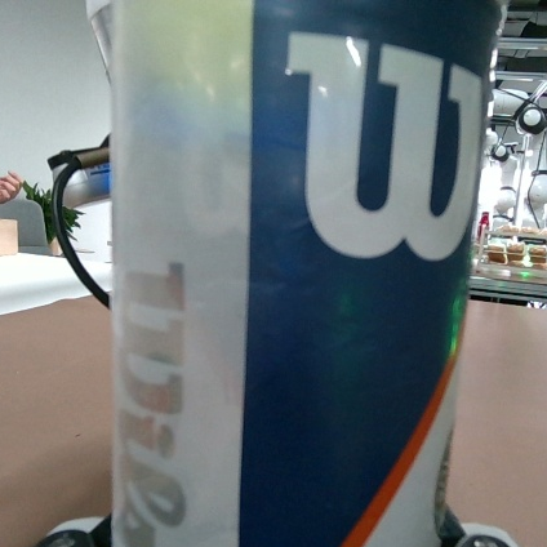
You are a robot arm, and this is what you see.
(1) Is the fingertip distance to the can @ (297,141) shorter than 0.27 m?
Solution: yes
